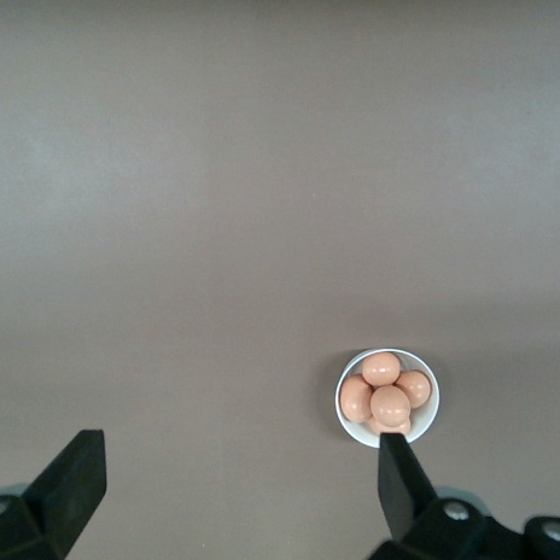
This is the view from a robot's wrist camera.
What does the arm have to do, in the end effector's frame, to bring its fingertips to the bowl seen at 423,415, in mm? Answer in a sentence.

The TCP reaches the bowl seen at 423,415 after a tool-frame translation of 183 mm to the right, 148 mm down and 357 mm forward.

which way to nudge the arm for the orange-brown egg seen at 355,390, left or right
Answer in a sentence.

In this image, the orange-brown egg seen at 355,390 sits on the gripper's right.

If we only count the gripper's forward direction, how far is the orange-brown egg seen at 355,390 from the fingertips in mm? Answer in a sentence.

To be level with the orange-brown egg seen at 355,390, the gripper must still advance 352 mm.

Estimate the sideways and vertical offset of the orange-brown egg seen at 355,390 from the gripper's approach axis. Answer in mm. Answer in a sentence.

To line the gripper up with the orange-brown egg seen at 355,390 in its own frame, it should move 103 mm to the right and 115 mm down.

